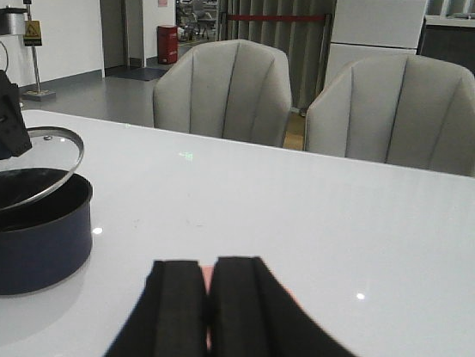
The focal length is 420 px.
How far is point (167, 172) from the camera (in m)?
0.800
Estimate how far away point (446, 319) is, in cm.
45.8
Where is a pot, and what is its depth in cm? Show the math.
Pixel: (20, 249)
Edges: (5, 210), (23, 293)
Span in pixels = sqrt((23 - 5)^2 + (293 - 210)^2) = 85 px
Physical span ≈ 9.5 cm
Depth = focal length * physical span / span in pixels = 420 * 9.5 / 85 = 46.9 cm
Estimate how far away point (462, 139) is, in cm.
111.8
